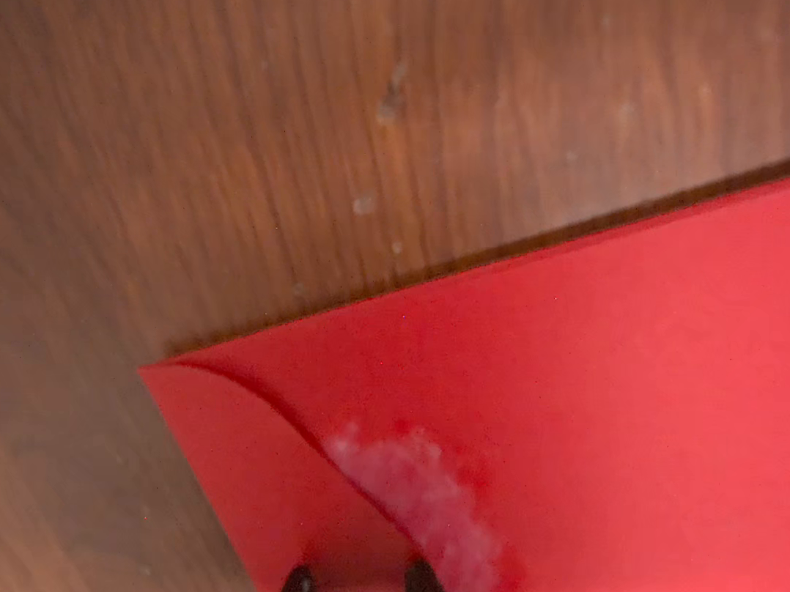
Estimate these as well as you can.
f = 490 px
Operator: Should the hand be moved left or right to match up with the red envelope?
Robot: Easy: right.
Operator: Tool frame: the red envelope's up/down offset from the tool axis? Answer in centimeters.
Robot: It's 3.9 cm up.
